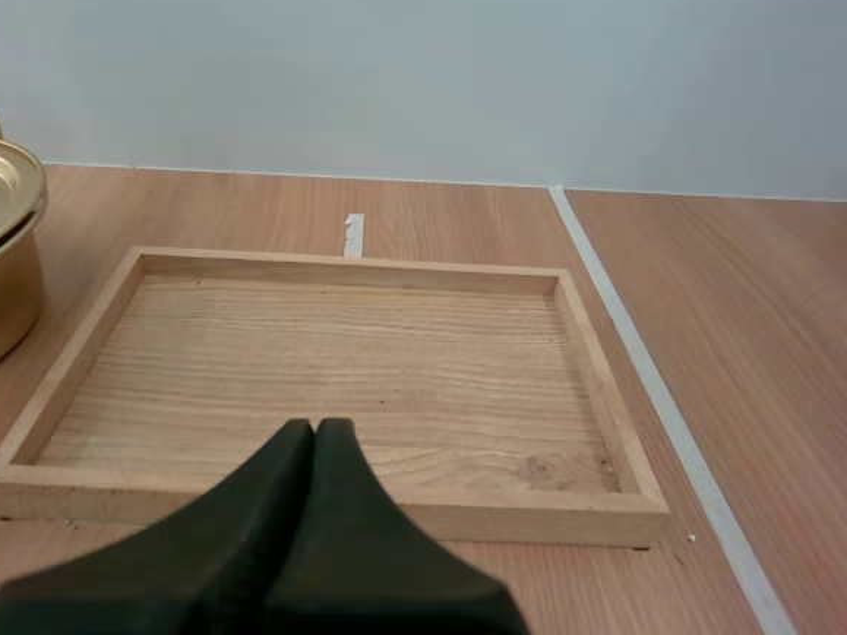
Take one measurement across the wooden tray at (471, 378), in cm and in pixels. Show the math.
Real size ≈ 26.0 cm
Edges: (42, 380), (625, 410)
Size in pixels = √((625 - 42)² + (410 - 380)²) = 584 px
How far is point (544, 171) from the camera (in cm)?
46.5
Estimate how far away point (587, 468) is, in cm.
24.5
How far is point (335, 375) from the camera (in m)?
0.28
